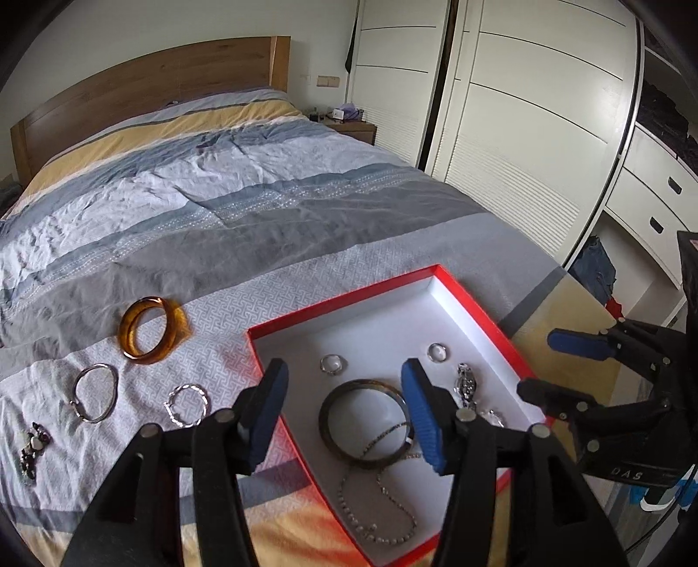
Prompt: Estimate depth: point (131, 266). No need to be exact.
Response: Approx. 28 cm

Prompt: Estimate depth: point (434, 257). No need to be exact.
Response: Approx. 34 cm

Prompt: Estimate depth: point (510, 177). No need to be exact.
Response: Approx. 92 cm

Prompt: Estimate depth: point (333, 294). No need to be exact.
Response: Approx. 28 cm

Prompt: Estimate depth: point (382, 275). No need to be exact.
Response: Approx. 30 cm

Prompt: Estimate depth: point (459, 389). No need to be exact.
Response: Approx. 21 cm

